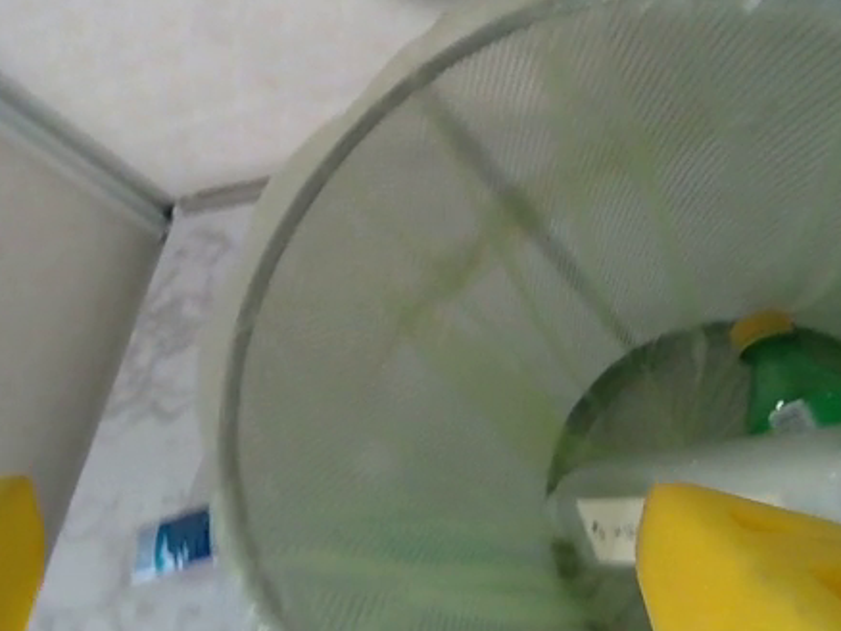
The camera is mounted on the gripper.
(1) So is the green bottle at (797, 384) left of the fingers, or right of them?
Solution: From what I can see, right.
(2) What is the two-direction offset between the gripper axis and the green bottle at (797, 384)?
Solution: It's 23.8 centimeters to the right and 16.6 centimeters down.
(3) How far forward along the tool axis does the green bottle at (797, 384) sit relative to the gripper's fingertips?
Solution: Close to 25.5 centimeters.
